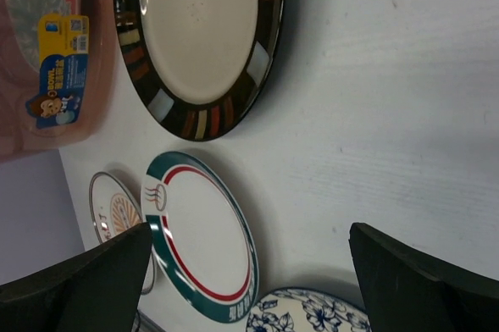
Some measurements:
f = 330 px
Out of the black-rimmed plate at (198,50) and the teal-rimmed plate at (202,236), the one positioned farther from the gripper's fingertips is the teal-rimmed plate.
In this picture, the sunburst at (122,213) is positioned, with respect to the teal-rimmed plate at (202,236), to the left.
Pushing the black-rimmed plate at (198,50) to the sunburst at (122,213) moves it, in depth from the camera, farther
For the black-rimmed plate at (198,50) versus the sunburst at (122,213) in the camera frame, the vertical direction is up.
